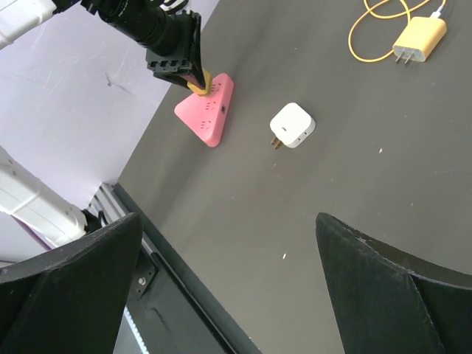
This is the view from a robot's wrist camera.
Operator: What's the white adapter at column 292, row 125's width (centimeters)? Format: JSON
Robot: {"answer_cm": 7.4}
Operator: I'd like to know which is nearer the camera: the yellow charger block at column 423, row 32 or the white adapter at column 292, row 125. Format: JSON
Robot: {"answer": "yellow charger block"}
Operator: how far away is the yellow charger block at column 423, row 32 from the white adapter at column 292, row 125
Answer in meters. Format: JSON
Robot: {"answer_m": 0.197}
